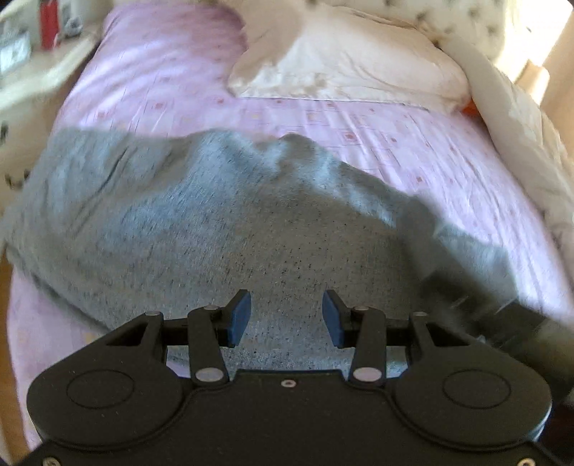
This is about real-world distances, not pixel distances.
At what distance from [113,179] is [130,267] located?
88 millimetres

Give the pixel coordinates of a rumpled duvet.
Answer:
[527, 143]

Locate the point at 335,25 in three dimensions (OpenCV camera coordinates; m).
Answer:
(0.079, -0.364, 0.356)

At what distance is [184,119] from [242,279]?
0.22m

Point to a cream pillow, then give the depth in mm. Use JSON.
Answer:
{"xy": [352, 68], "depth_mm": 400}

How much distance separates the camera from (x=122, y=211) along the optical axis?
18.3cm

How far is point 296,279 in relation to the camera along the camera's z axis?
0.657ft

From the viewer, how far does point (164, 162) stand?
0.21 meters

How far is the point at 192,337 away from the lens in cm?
7.5

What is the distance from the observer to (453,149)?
41.8cm

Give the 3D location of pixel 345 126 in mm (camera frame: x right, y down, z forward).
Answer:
(79, -150, 348)

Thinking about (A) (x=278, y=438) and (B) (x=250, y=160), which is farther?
(B) (x=250, y=160)

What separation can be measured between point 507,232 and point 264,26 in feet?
1.89

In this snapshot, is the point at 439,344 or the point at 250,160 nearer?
the point at 439,344

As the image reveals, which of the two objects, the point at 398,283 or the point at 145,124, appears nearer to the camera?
the point at 398,283

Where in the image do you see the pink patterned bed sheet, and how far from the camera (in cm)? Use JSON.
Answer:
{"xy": [358, 121], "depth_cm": 36.4}

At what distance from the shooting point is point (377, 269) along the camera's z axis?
21.8cm

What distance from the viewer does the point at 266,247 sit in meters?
0.21

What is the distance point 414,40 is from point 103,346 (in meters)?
0.81

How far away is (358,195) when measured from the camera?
9.91 inches
